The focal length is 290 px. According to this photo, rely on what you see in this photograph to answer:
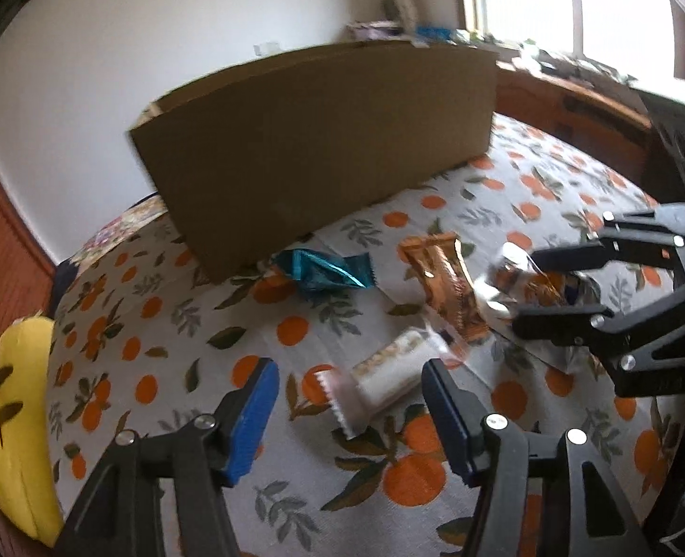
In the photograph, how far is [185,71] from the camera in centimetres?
121.4

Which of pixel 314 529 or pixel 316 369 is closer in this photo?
pixel 314 529

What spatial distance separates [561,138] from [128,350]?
1.524 m

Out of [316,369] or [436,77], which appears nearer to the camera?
[316,369]

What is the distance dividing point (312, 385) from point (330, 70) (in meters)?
0.171

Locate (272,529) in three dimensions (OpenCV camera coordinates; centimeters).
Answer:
(-3.2, 10.8, 8.8)

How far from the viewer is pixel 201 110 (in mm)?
114

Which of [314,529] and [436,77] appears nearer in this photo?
[314,529]

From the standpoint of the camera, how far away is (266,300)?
0.578 feet

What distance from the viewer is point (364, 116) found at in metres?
0.168

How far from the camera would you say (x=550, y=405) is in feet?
0.345

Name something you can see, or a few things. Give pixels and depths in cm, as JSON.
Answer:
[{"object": "white wrapped snack", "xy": [390, 376], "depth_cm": 11.9}]

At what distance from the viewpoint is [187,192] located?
0.139 m

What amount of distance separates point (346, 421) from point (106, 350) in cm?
19.3

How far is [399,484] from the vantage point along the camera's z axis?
0.098 meters

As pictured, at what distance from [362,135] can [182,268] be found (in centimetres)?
17.1

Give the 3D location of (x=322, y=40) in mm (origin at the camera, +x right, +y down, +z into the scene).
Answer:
(-154, -1692, 1550)

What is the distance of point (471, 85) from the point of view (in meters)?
0.194
